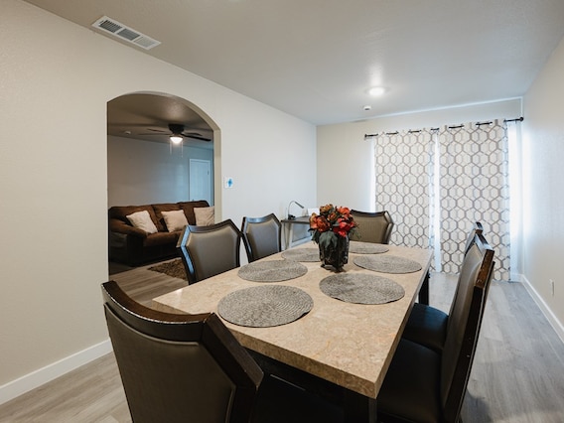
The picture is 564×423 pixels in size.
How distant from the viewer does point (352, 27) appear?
78.8 inches

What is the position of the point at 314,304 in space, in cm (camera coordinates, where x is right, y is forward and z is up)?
(13, 113, -37)

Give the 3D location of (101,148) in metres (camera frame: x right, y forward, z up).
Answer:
(-1.37, 2.21, 0.48)

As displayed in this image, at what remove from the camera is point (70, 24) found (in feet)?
6.61

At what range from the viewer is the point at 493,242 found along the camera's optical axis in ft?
11.7

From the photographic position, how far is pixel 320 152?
5063mm

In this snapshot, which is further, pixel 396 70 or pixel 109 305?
pixel 396 70

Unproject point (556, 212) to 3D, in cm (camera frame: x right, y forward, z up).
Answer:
(236, 231, -1)

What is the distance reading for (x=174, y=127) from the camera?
505 cm

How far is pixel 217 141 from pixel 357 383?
114 inches

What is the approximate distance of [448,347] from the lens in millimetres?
1058

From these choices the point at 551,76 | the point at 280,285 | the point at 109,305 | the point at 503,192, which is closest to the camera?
the point at 109,305

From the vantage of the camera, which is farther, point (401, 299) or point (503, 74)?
point (503, 74)

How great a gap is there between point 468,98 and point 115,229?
558 centimetres

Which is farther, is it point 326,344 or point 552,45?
point 552,45

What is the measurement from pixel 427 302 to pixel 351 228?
96cm

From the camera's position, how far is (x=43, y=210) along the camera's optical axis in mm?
1928

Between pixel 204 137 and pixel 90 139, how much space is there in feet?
11.8

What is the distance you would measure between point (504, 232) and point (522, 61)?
2082 millimetres

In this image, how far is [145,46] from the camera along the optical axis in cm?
230

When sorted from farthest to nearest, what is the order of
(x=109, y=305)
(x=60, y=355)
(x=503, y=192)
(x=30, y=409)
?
(x=503, y=192), (x=60, y=355), (x=30, y=409), (x=109, y=305)

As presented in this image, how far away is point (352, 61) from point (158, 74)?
5.71ft

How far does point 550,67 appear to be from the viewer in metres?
2.40
